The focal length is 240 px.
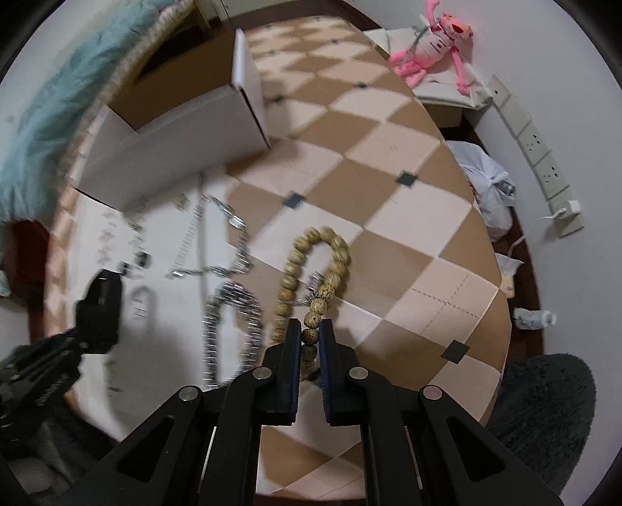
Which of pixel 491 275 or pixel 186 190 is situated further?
pixel 186 190

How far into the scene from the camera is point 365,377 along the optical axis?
0.071m

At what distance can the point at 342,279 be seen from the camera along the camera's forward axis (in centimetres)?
14.7

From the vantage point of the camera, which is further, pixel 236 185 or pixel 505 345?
pixel 236 185

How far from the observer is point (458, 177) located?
0.477 feet

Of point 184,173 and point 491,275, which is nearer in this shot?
point 491,275

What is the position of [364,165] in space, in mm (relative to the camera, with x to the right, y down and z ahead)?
(40, -73, 162)

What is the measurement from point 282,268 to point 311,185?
0.063 m

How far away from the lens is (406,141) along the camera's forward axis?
0.528 ft

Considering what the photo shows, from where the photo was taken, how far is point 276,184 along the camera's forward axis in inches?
6.68

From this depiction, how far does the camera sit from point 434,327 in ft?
0.412

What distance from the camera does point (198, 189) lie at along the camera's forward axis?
180 millimetres

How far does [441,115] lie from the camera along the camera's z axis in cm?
50.5

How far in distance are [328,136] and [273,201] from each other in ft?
0.232

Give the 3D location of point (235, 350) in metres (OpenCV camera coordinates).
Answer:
(-0.050, 0.057, 0.149)

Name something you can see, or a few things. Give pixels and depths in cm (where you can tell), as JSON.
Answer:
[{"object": "dark rug", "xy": [544, 408]}, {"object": "round table", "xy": [408, 241], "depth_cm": 14.4}, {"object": "plastic bag", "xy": [490, 182], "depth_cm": 40.3}, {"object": "wooden bead bracelet", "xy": [311, 265]}, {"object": "silver chain bracelet", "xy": [229, 323]}, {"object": "pink plush toy", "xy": [435, 51]}]

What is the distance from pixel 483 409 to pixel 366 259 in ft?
0.426

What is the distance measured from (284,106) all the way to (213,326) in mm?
198
